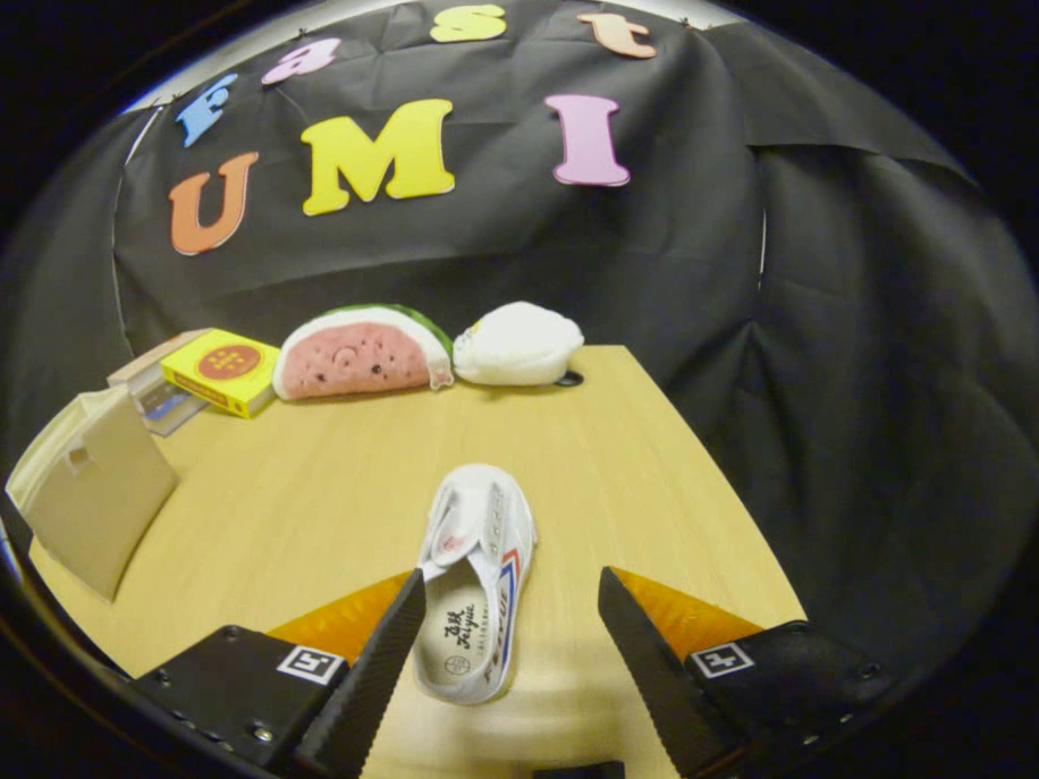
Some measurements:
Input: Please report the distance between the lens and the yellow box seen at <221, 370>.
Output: Its depth is about 48.7 centimeters.
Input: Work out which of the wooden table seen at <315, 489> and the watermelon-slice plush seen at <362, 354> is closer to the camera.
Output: That would be the wooden table.
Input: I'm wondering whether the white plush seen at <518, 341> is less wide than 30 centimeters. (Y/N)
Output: Y
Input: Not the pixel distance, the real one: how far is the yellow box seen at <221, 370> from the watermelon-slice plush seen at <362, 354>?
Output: Approximately 30.6 centimeters.
